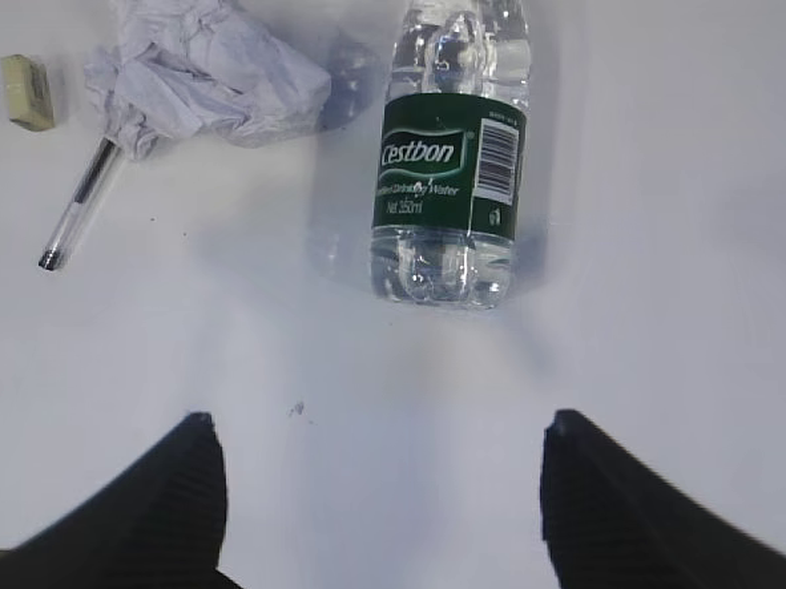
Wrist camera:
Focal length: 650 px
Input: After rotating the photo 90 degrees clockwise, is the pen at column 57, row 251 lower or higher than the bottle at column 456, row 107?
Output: Higher
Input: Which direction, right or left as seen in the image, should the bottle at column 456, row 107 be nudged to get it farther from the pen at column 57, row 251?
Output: Right
